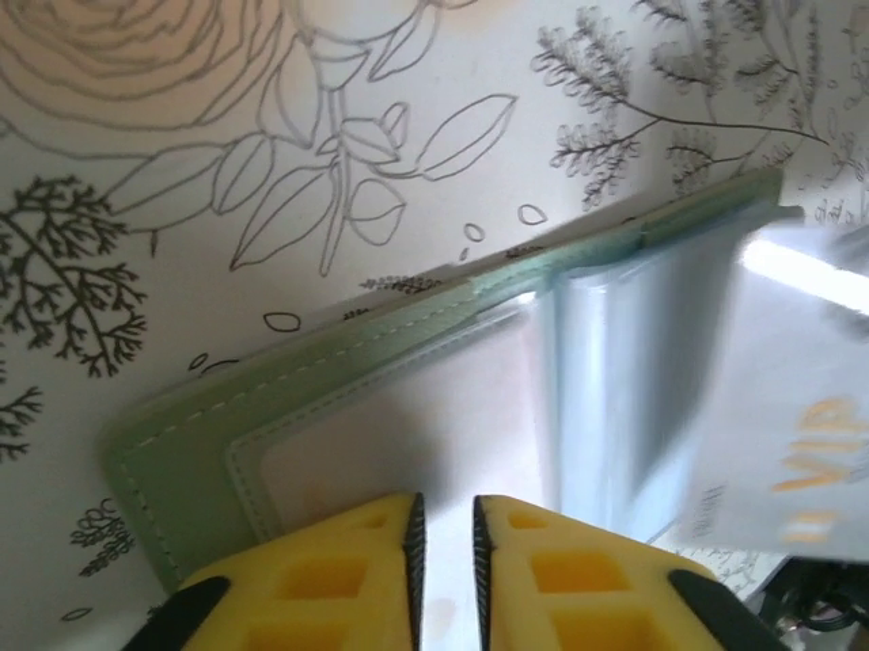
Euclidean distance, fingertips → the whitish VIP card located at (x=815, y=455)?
Approximately 7.8 cm.
